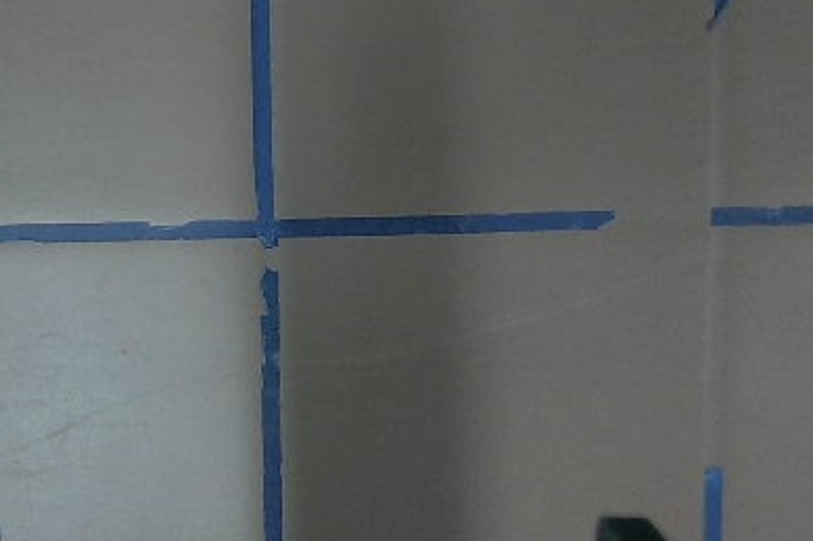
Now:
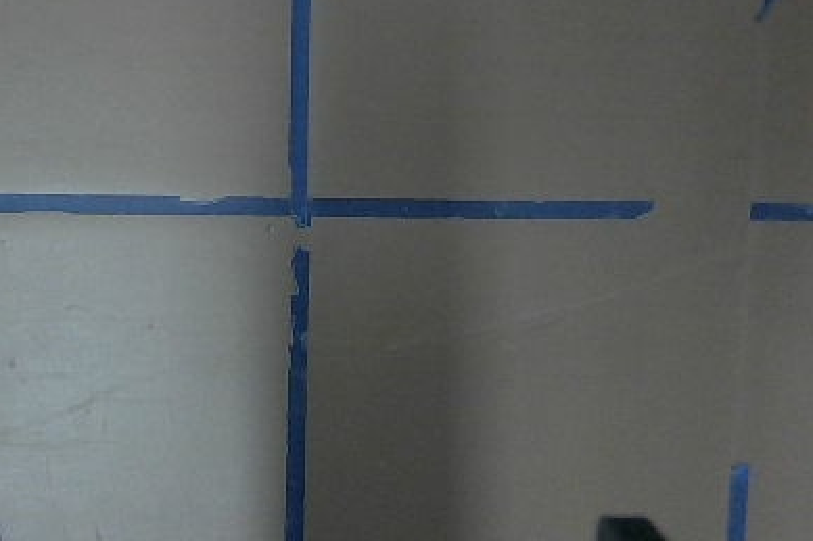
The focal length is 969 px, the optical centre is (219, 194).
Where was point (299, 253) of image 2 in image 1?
[268, 274]
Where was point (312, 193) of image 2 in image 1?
[278, 214]
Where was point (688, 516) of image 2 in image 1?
[665, 522]
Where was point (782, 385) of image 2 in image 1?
[752, 388]
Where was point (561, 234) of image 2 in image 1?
[525, 247]
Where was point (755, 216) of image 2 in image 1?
[715, 221]
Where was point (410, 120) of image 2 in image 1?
[372, 139]
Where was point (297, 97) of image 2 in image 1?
[260, 120]
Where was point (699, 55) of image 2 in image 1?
[653, 66]
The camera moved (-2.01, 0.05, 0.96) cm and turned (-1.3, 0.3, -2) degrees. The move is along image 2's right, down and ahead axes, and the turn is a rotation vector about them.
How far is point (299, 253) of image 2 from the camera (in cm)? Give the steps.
Same point in image 1: (268, 274)
Lens distortion: small
With the camera's turn undone = (268, 274) rotated by (1.3, -0.3, 2) degrees = (260, 253)
Shift in x = 260 - 299 = -39 px
Pixels from centre = 260 - 219 = 41 px
Depth = (focal length * move right - pixels from centre * move ahead) / shift = (969 * (-2.01) - 41 * 0.96) / (-39) = (-1947.69 - 39.36) / (-39) = -1987.05 / (-39) = 50.9 cm
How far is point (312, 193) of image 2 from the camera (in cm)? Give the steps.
Same point in image 1: (278, 214)
Lens distortion: small
With the camera's turn undone = (278, 214) rotated by (1.3, -0.3, 2) degrees = (273, 194)
Shift in x = 273 - 312 = -39 px
Pixels from centre = 273 - 219 = 54 px
Depth = (focal length * move right - pixels from centre * move ahead) / shift = (969 * (-2.01) - 54 * 0.96) / (-39) = (-1947.69 - 51.84) / (-39) = -1999.53 / (-39) = 51.3 cm
